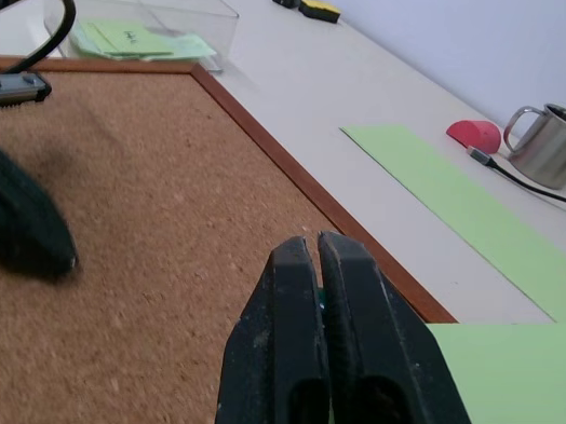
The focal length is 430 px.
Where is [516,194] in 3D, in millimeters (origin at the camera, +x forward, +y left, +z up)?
(420, -231, 17)

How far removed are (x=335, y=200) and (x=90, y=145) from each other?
15.3 cm

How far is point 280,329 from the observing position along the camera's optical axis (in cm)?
6.4

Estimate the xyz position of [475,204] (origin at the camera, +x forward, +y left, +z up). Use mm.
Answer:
(367, -166, 7)

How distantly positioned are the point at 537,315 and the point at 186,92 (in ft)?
0.95

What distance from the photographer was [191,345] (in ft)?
0.55

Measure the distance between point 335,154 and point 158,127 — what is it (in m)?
0.14

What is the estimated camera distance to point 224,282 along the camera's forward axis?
0.647 ft

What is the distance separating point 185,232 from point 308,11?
57.8 cm

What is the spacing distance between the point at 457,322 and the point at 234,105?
0.714 ft

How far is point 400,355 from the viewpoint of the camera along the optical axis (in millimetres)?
62

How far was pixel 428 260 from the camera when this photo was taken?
278 millimetres

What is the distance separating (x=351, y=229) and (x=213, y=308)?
10.9cm

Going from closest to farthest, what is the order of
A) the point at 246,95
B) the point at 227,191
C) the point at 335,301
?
the point at 335,301 < the point at 227,191 < the point at 246,95

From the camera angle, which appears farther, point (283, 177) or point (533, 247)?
point (533, 247)

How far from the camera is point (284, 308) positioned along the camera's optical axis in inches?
2.67

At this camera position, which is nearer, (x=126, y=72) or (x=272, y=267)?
(x=272, y=267)

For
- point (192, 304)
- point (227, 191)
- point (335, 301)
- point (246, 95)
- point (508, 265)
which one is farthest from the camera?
point (246, 95)

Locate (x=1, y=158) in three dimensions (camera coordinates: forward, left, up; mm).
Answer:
(167, 115, 22)

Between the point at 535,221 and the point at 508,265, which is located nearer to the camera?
the point at 508,265

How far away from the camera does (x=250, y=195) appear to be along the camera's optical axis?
25.2 cm

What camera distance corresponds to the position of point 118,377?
0.15m

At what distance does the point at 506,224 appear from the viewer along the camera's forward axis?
35.9cm
